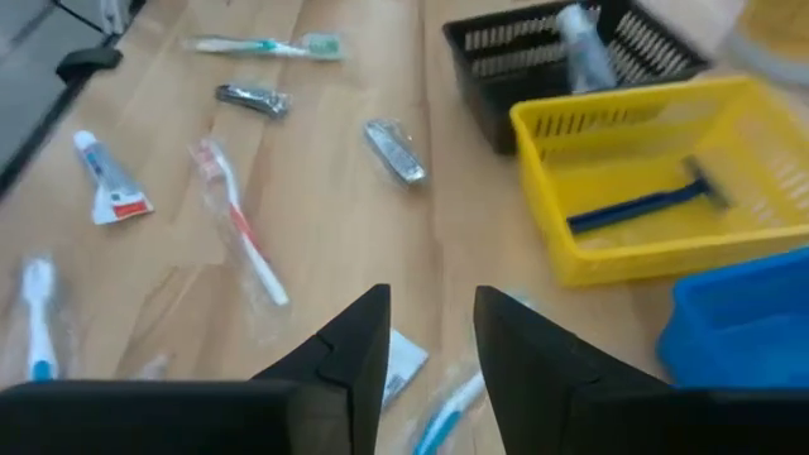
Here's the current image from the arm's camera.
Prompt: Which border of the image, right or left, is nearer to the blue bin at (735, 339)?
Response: right

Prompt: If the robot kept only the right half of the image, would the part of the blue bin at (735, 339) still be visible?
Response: yes

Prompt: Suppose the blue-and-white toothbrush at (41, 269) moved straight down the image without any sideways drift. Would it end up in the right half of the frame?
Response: no

